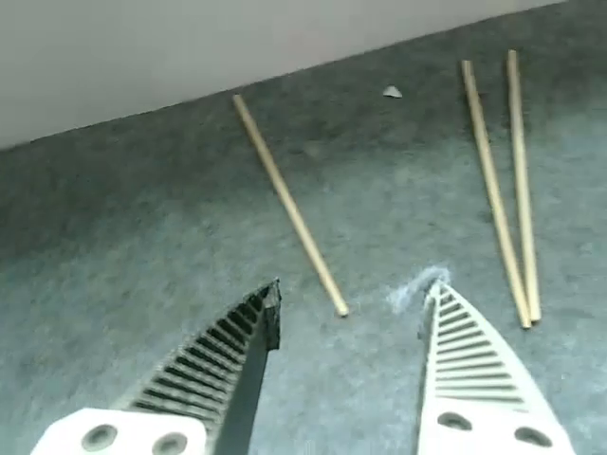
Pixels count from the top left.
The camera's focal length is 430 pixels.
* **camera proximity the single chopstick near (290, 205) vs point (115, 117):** The single chopstick near (290, 205)
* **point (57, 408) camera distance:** 0.27 meters
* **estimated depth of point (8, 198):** 0.34 meters
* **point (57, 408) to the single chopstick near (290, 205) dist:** 0.19 meters
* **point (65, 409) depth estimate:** 0.27 meters
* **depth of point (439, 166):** 0.28 meters
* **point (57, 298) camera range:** 0.30 meters
